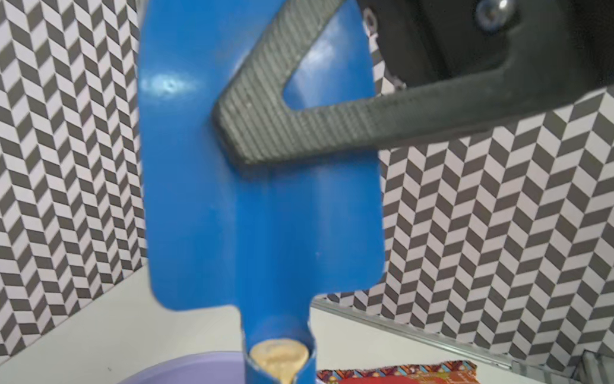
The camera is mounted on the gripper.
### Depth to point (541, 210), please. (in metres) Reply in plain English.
0.565m, roughly.

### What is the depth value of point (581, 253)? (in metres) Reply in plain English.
The camera is 0.558m from point (581, 253).

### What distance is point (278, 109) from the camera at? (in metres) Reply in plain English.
The depth is 0.092m.

